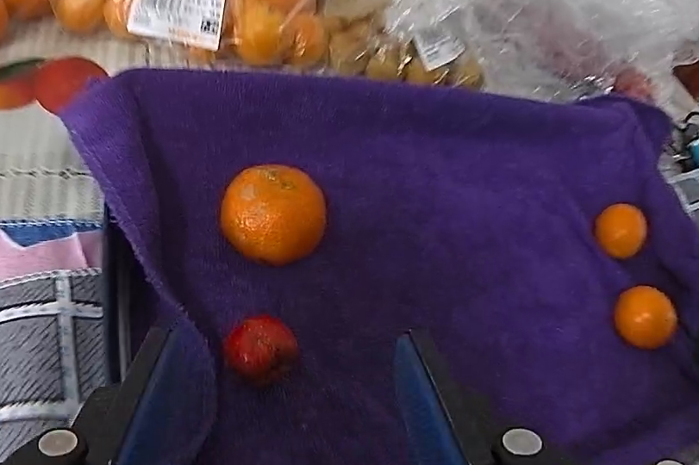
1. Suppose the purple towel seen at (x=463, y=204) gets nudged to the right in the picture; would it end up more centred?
no
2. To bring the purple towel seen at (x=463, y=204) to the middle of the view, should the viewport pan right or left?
right
